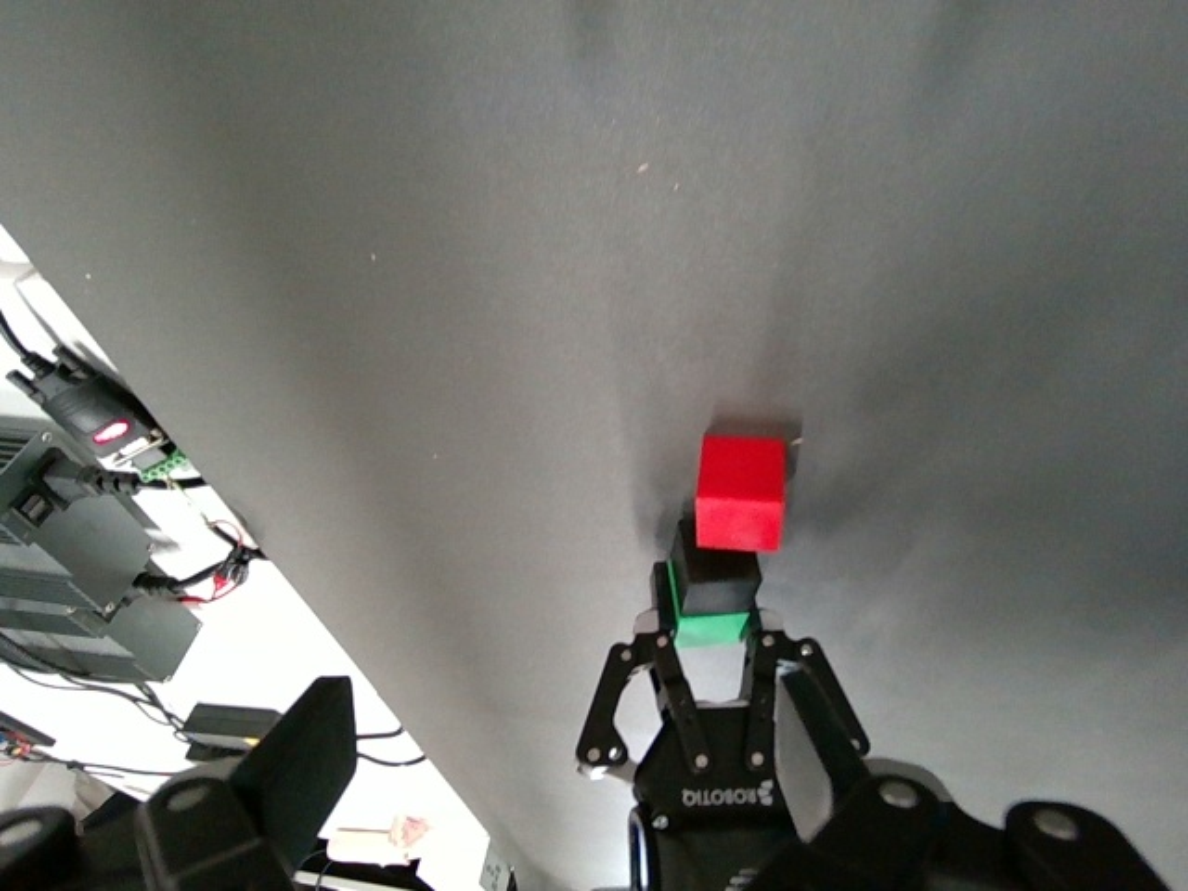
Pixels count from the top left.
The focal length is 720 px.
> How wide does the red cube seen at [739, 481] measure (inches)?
1.3 in
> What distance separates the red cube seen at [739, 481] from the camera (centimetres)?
28.9 cm
